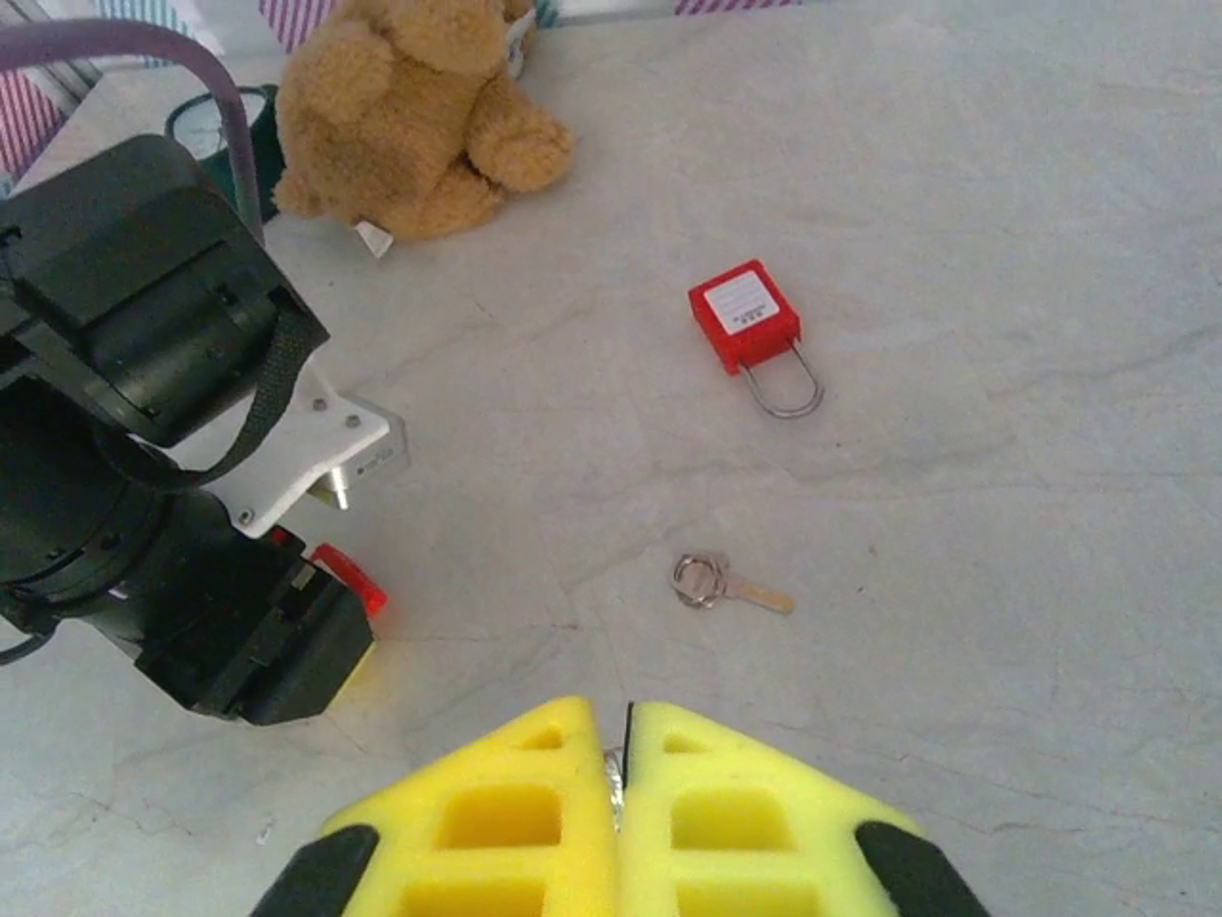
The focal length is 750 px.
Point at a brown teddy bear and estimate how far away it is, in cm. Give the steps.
Location: (409, 128)
Edge pixels: (277, 120), (554, 120)
Span in pixels = 554 - 277 = 277 px
Real span ≈ 15.1 cm
Depth = focal length * real span / span in pixels = 750 * 15.1 / 277 = 40.9 cm
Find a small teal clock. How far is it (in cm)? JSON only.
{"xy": [193, 123], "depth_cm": 51.6}
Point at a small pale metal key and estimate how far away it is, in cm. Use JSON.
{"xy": [701, 577], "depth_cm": 31.9}
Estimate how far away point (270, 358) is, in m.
0.208
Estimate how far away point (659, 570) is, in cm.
32.7
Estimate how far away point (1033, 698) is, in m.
0.266
